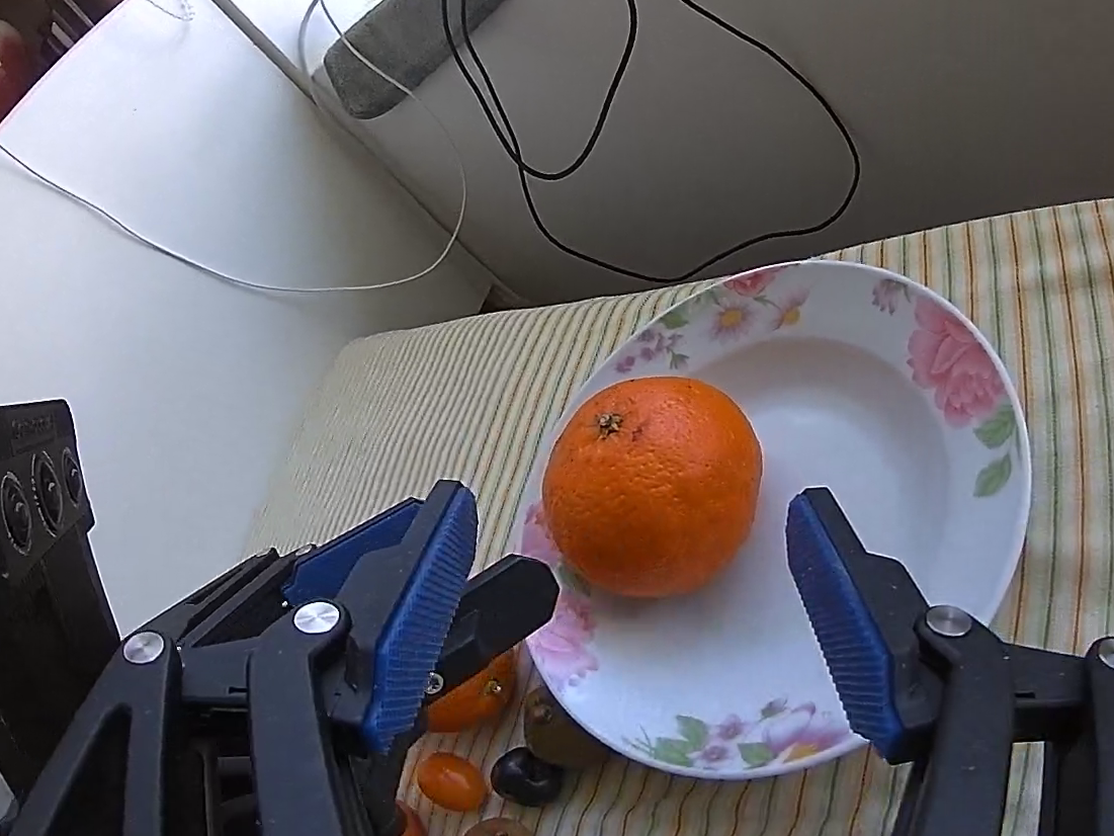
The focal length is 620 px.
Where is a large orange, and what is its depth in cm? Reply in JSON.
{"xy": [653, 473], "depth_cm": 17.4}
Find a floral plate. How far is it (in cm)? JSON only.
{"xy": [866, 386], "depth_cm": 20.0}
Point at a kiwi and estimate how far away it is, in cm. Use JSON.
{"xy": [558, 737], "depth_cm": 17.3}
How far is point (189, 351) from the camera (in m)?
0.429
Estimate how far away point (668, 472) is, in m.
0.174
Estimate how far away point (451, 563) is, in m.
0.098
